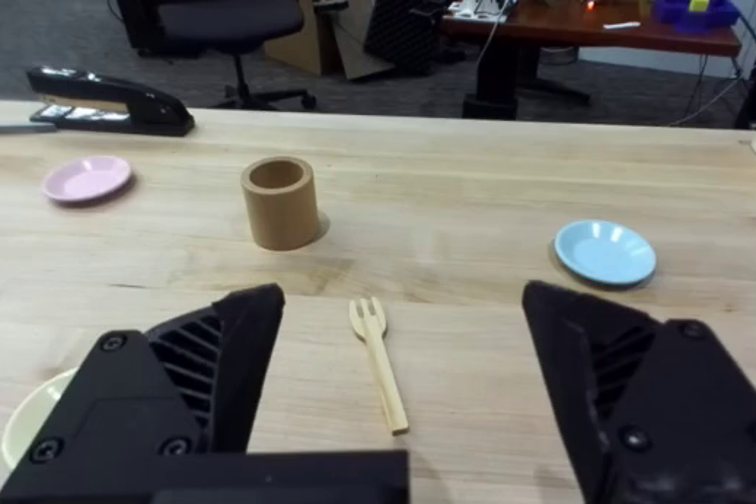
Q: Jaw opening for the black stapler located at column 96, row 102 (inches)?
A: 2.4
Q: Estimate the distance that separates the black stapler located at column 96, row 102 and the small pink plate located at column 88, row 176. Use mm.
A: 119
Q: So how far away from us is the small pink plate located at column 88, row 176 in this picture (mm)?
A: 526
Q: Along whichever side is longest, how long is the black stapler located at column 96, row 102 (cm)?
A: 16.2
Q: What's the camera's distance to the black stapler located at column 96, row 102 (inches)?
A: 23.4
